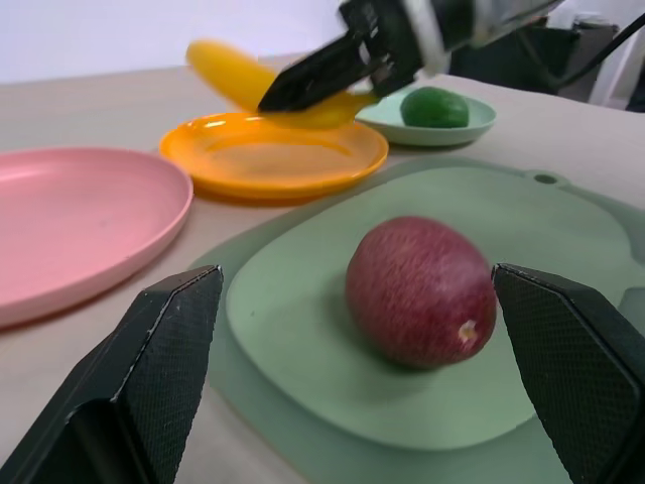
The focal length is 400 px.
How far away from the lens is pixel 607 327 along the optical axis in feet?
0.21

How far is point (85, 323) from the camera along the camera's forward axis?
7.52 inches

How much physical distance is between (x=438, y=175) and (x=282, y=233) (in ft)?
0.53

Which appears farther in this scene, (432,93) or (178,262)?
(432,93)

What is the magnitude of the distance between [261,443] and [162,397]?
8.6 cm

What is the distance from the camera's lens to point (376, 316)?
14.6 cm

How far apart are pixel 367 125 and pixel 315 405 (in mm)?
314

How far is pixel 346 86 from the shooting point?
267 mm

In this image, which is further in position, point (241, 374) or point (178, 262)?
point (178, 262)

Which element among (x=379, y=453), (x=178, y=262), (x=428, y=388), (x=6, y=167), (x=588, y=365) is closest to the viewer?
(x=588, y=365)

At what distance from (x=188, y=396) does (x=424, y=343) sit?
0.284ft

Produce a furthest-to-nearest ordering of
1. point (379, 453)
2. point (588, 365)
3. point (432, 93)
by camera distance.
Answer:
point (432, 93)
point (379, 453)
point (588, 365)

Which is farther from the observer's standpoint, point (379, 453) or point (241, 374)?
point (241, 374)

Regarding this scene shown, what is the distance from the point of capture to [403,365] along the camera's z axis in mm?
169

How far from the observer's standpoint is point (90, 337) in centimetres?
18.4

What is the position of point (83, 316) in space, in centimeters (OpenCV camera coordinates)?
(-11.8, 3.6, 19.4)

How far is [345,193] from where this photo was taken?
11.88 inches

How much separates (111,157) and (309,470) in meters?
0.28

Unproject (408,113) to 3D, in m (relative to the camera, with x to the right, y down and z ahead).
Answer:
(0.090, -0.136, 0.415)

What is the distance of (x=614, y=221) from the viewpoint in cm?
28.7

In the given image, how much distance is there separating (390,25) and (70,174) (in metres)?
0.27

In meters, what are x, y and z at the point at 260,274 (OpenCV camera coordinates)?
(-0.034, 0.017, 0.218)

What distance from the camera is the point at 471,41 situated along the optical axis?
235 mm
